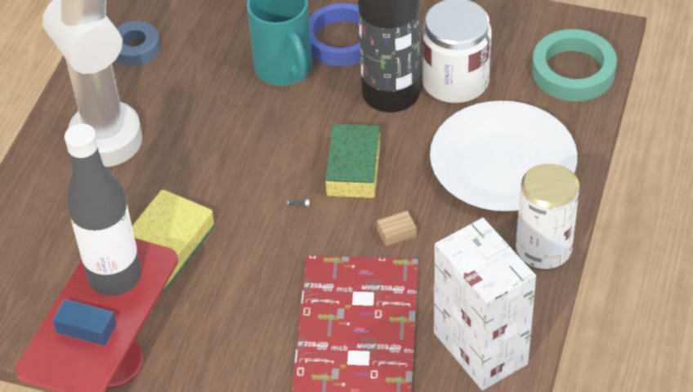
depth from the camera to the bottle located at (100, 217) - 1.63 meters.
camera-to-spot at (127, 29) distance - 2.12 meters.
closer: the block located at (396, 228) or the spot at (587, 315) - The block located at (396, 228).
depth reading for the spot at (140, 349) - 1.80 meters.
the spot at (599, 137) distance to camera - 1.99 meters.
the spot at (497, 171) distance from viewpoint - 1.96 meters.
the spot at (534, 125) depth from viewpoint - 1.99 meters.
